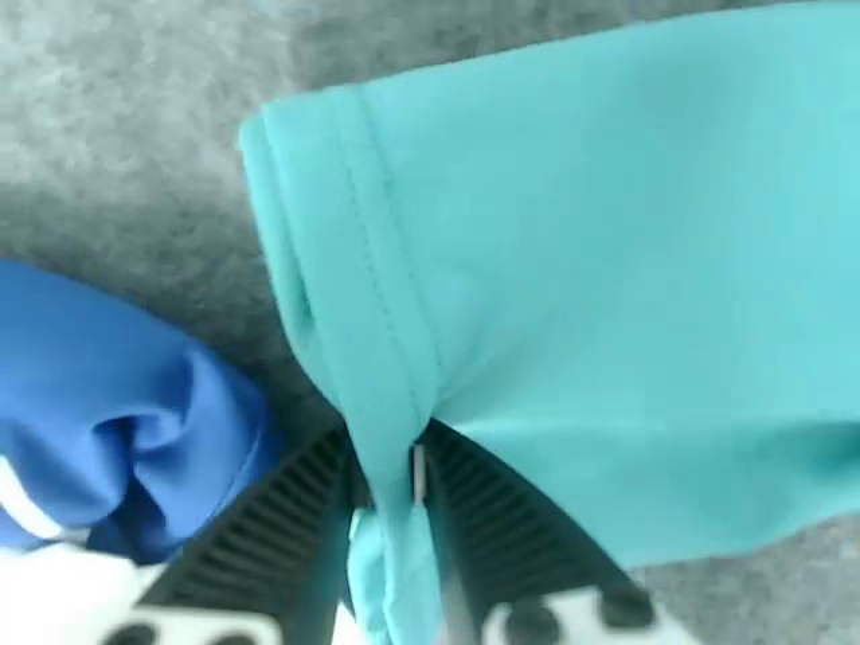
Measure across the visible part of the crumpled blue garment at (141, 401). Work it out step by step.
True span ≈ 5.5 cm
Edge pixels: (141, 311), (141, 562)
Span in the image = 562 − 311 = 251 px
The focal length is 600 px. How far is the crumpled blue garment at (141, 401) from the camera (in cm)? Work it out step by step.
Depth = focal length × true span ÷ span in the image = 600 × 5.5 ÷ 251 = 13.1 cm
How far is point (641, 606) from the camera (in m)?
0.07
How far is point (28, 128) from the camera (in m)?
0.15
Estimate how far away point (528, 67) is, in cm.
12.4
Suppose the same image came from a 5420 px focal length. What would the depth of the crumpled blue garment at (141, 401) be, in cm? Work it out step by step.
Depth = focal length × true span ÷ span in the image = 5420 × 5.5 ÷ 251 = 118.8 cm
